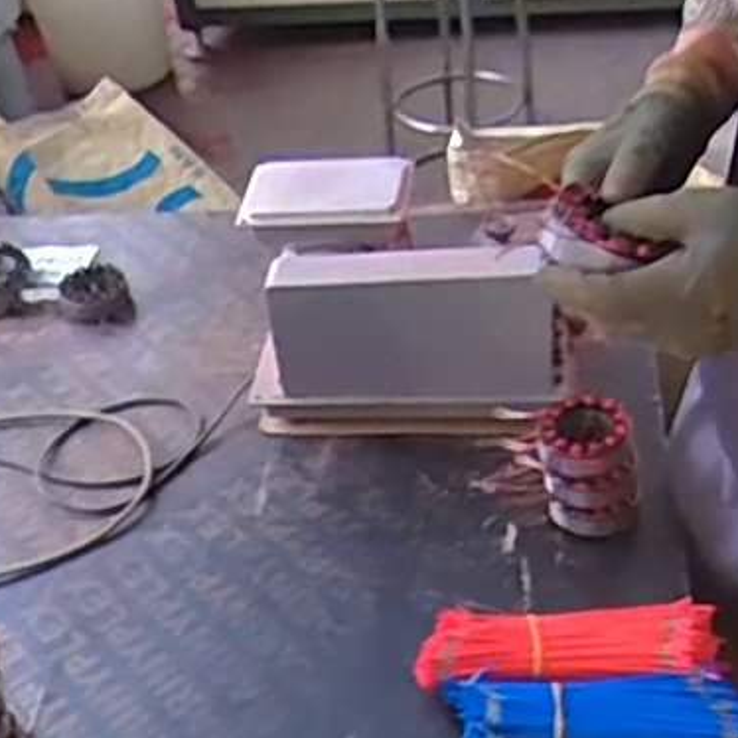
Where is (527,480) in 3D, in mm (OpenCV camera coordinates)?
(154, 108, 1121)

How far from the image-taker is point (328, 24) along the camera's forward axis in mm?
2814

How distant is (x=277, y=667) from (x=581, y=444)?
339 mm

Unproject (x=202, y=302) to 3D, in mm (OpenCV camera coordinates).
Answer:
(-204, -81, 1435)

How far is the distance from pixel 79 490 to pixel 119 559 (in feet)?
0.384

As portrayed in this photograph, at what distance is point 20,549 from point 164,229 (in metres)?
0.535

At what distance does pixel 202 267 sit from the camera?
1490mm

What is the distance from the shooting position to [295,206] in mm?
1202

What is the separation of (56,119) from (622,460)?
1.467 m

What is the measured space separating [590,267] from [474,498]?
51.4 cm

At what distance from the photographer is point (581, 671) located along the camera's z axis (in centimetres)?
95.1

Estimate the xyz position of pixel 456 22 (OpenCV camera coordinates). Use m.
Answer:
(0.183, -0.719, 2.430)

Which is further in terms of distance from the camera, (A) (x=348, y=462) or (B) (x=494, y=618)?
(A) (x=348, y=462)

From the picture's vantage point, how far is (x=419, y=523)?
1140 millimetres

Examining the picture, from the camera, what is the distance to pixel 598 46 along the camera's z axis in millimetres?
2523

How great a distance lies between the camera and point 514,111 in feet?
7.794

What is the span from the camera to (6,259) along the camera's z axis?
152.7 cm

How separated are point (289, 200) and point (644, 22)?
1562 mm

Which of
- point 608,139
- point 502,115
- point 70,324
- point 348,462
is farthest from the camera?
point 502,115

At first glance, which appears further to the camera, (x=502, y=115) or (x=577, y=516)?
(x=502, y=115)

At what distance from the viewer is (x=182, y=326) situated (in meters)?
1.414

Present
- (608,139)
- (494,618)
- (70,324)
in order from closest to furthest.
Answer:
(608,139)
(494,618)
(70,324)
